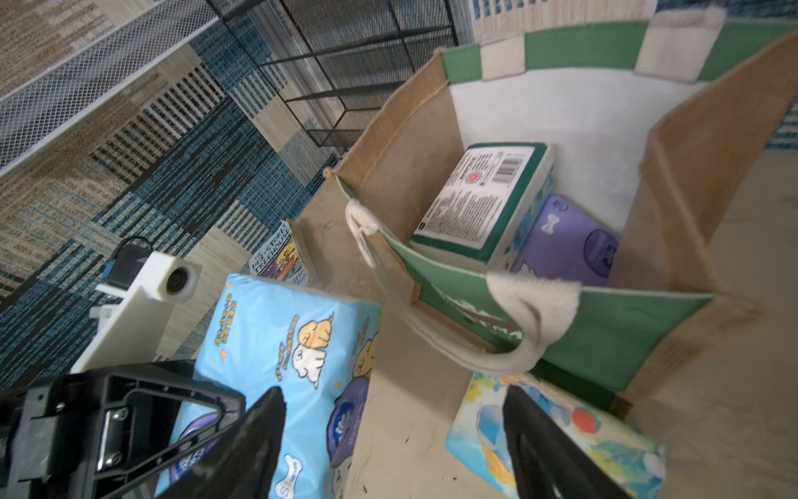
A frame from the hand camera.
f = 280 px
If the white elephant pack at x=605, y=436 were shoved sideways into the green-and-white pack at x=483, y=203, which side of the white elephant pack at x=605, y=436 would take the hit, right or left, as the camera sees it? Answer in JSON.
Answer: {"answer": "left"}
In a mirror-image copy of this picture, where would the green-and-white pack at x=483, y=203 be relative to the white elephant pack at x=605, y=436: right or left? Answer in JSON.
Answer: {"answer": "right"}
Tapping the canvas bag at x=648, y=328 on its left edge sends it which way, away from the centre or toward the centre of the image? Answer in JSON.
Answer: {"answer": "away from the centre"}
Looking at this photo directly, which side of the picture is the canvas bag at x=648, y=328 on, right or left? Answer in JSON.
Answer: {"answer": "right"}
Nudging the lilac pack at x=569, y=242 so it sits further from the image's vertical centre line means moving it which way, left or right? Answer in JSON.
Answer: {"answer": "right"}
